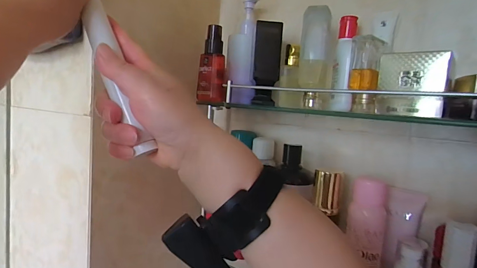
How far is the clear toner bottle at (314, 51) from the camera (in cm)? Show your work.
Opposite edges: (318, 5), (310, 108)
True size ≈ 13.6 cm
Size in the image = √((318 - 310)² + (108 - 5)²) = 103 px
Focal length ≈ 310 px
Distance from the camera = focal length · true size / size in the image = 310 · 13.6 / 103 = 40.9 cm
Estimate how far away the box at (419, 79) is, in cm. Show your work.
Opposite edges: (377, 82), (451, 82)
True size ≈ 8.6 cm
Size in the image = 451 - 377 = 74 px
Distance from the camera = focal length · true size / size in the image = 310 · 8.6 / 74 = 36.0 cm
